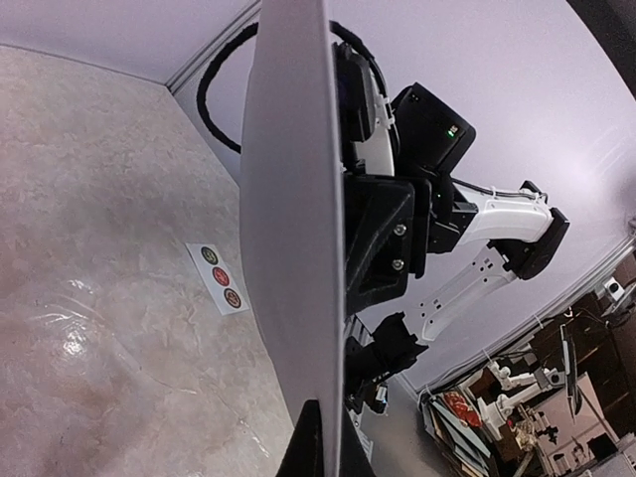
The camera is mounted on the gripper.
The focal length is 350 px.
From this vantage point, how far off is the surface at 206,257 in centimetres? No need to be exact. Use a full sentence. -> Looking through the camera, the surface at 206,257 is about 49 centimeters away.
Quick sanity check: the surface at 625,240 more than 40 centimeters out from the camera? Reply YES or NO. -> YES
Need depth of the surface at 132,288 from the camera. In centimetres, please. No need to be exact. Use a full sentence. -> The distance between the lens and the surface at 132,288 is 34 centimeters.
